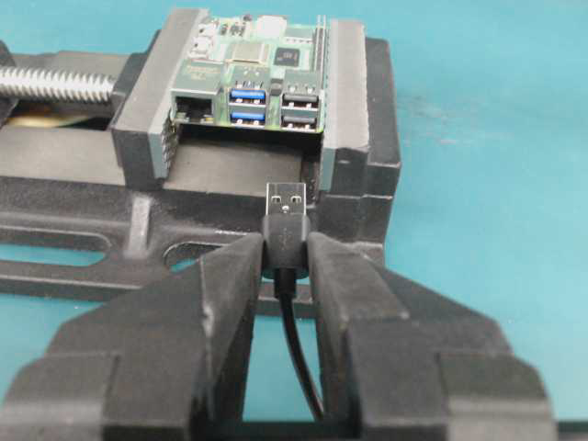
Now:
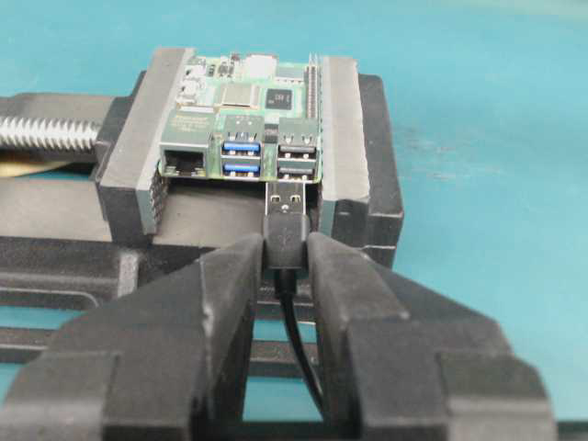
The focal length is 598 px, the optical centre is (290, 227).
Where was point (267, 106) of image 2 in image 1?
[275, 62]
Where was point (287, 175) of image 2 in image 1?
[290, 123]
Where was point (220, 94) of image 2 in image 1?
[230, 50]
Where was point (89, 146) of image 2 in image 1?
[106, 98]
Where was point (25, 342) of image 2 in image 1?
[42, 275]
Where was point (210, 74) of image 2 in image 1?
[222, 33]
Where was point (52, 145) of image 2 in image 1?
[71, 96]
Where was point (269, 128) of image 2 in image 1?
[276, 82]
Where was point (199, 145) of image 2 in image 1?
[208, 92]
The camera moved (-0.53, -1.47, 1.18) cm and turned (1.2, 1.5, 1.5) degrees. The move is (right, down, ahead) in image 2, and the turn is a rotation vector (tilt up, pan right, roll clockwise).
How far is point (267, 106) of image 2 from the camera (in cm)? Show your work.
Same point in image 1: (275, 62)
Lens distortion: small
Corrected for the turn = (275, 62) rotated by (-1.2, -1.5, -1.5) degrees = (255, 76)
Parallax in y = 76 - 106 = -30 px
Pixels from centre = 76 - 227 = -151 px
Depth = (focal length * move down - pixels from centre * move ahead) / parallax = (598 * (-1.47) - (-151) * 1.18) / (-30) = (-879.06 - (-178.18)) / (-30) = -700.88 / (-30) = 23.4 cm
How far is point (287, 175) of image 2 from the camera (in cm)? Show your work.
Same point in image 1: (290, 123)
Lens distortion: small
Corrected for the turn = (290, 123) rotated by (-1.2, -1.5, -1.5) degrees = (272, 136)
Parallax in y = 136 - 175 = -39 px
Pixels from centre = 136 - 227 = -91 px
Depth = (focal length * move down - pixels from centre * move ahead) / parallax = (598 * (-1.47) - (-91) * 1.18) / (-39) = (-879.06 - (-107.38)) / (-39) = -771.68 / (-39) = 19.8 cm
